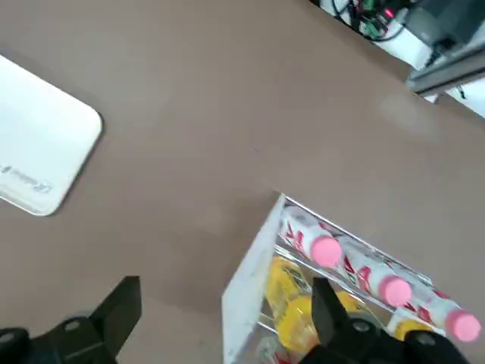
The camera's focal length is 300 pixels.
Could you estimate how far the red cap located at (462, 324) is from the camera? Roughly 407 millimeters.
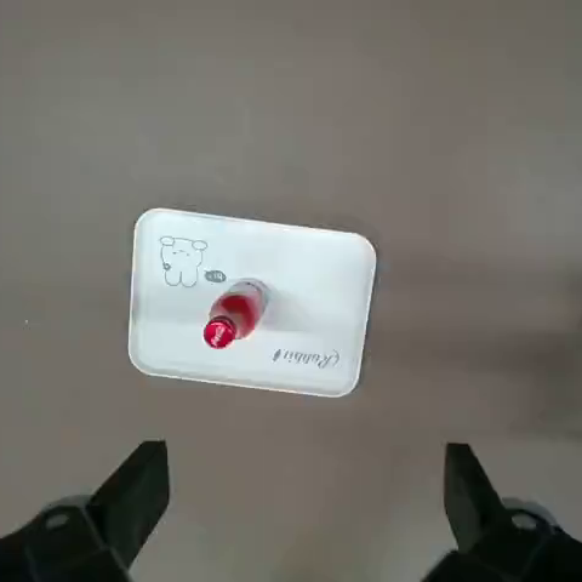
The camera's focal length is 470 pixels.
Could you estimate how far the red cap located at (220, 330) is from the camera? Roughly 438 millimeters.
